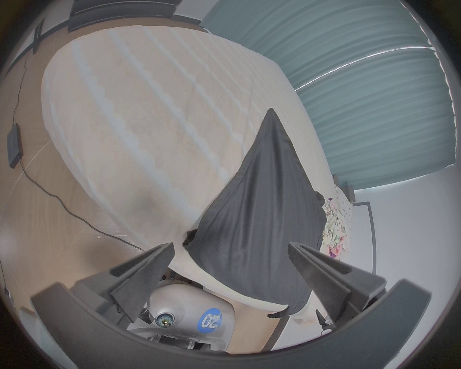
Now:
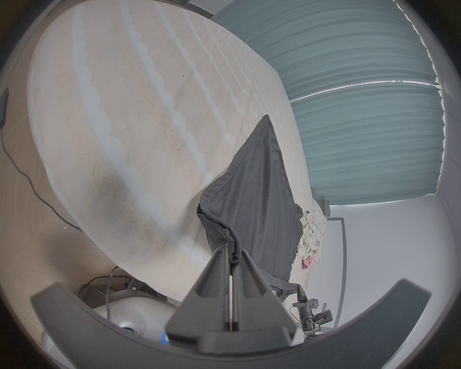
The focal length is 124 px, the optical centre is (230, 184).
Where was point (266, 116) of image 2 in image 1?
[271, 109]
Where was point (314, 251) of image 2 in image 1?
[341, 239]
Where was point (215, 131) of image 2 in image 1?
[222, 132]
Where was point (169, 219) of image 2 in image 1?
[194, 207]
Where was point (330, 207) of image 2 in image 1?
[355, 192]
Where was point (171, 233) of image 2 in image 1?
[196, 219]
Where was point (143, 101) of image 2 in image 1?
[160, 118]
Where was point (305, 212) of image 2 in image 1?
[328, 200]
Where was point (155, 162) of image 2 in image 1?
[177, 164]
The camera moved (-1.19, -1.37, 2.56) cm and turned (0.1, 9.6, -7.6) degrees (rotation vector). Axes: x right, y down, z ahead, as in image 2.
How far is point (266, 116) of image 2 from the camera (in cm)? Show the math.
Match in image 1: (271, 109)
Lens distortion: too large to triangulate
Depth ≈ 35.2 cm
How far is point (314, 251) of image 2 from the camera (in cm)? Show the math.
Match in image 1: (341, 239)
Lens distortion: too large to triangulate
Depth ≈ 65.7 cm
